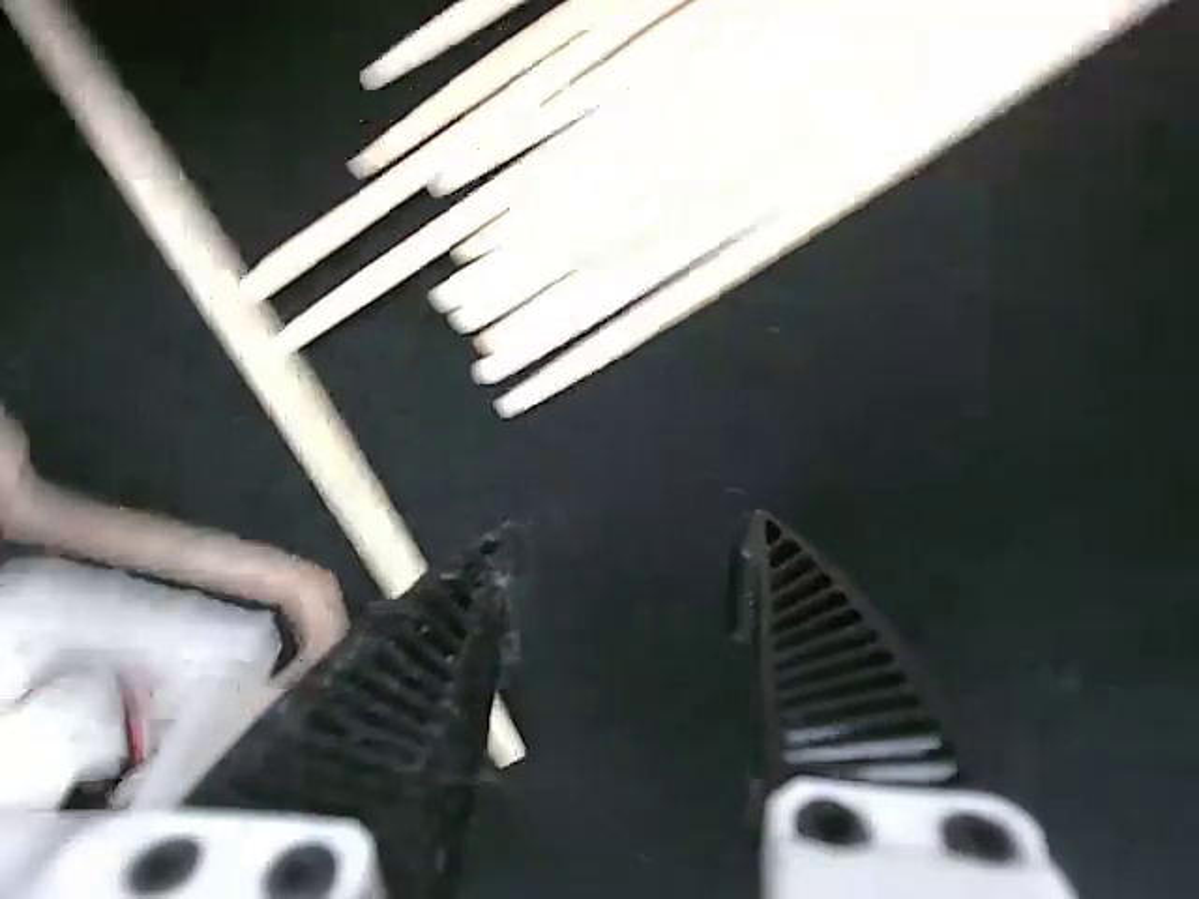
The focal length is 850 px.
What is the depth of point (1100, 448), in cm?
22.2
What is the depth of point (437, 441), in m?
0.197
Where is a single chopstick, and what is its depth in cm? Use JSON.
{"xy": [246, 338], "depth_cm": 18.8}
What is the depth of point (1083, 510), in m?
0.228
